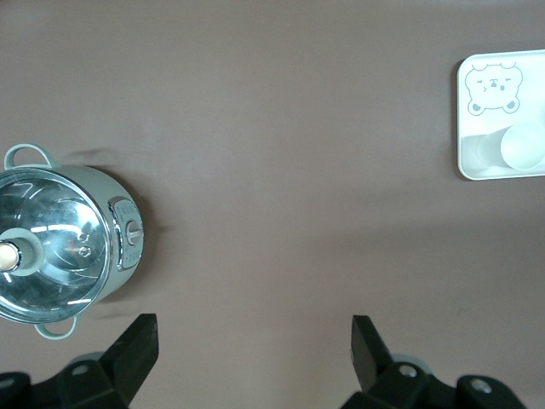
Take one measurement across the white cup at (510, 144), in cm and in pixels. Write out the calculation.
Real size ≈ 6.6 cm
Edge pixels: (510, 126), (510, 167)
Apparent size = 167 − 126 = 41 px
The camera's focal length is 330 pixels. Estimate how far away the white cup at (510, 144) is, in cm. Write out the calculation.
Depth = focal length × real size ÷ apparent size = 330 × 6.6 ÷ 41 = 53.1 cm
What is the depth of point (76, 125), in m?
0.609
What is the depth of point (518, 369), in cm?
64.9
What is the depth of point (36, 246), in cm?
46.5
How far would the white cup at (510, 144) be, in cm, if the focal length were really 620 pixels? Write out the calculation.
Depth = focal length × real size ÷ apparent size = 620 × 6.6 ÷ 41 = 99.8 cm
